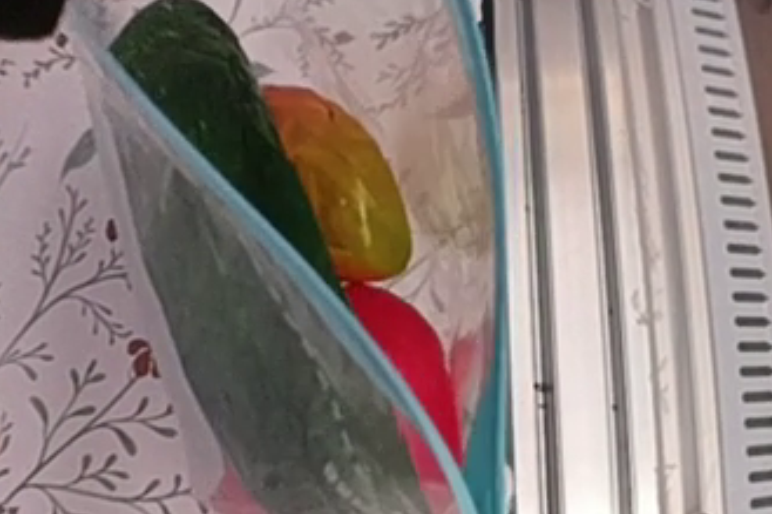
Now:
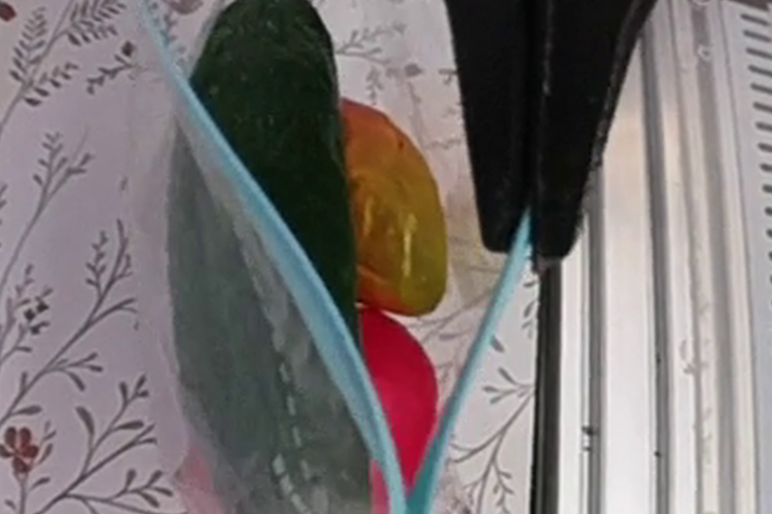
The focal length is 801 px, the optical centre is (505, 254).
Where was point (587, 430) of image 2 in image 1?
[541, 387]
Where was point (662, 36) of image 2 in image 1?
out of view
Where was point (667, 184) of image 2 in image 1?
[611, 133]
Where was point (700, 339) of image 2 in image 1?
[652, 288]
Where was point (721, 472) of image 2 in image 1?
[681, 423]
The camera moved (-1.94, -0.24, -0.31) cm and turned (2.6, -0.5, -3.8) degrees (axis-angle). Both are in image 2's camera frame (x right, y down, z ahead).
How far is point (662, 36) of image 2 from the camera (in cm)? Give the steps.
In image 1: out of view, so can't triangulate
Estimated depth: about 37.0 cm
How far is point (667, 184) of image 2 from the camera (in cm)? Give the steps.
In image 1: (611, 133)
Lens distortion: small
Without the rotation = (611, 133) rotated by (-2.6, 0.5, 3.8) degrees = (624, 177)
Disparity in x = 624 - 667 = -43 px
Pixels from centre = 624 - 505 = 119 px
Depth = (focal length * move right - pixels from centre * move ahead) / disparity = (801 * (-1.94) - 119 * (-0.31)) / (-43) = (-1553.94 - (-36.89)) / (-43) = -1517.05 / (-43) = 35.3 cm
